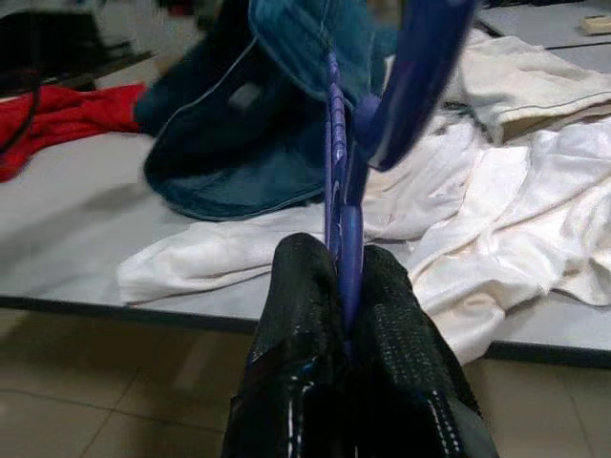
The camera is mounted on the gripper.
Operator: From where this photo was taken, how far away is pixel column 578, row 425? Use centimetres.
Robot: 81.3
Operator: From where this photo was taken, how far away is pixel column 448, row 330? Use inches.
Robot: 7.9
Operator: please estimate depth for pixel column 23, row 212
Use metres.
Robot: 0.429
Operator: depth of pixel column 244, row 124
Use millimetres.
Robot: 340
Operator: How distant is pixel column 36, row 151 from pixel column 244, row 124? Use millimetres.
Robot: 478
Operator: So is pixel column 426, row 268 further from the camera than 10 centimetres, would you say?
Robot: Yes.
